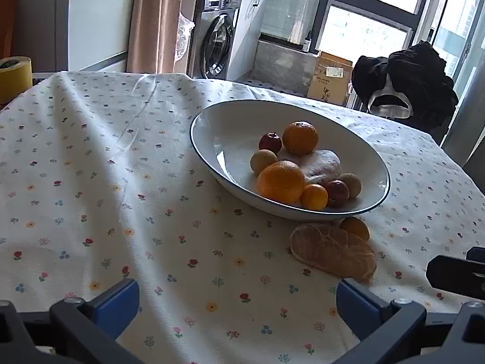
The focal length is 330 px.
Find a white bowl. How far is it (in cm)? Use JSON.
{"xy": [226, 132], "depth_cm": 35.6}
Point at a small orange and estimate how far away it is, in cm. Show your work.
Position in the image: (281, 182)
Edges: (260, 173), (303, 188)
Apparent size = sqrt((303 - 260)^2 + (188 - 173)^2) = 46 px
Real size ≈ 3.9 cm
Distance = focal length * real size / apparent size = 330 * 3.9 / 46 = 28.0 cm
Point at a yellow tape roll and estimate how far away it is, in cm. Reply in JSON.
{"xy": [6, 78], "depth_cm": 35.7}
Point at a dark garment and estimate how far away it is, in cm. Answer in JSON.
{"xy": [417, 70], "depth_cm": 105.8}
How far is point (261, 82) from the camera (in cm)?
277.6
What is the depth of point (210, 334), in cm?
19.4
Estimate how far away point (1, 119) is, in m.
0.312
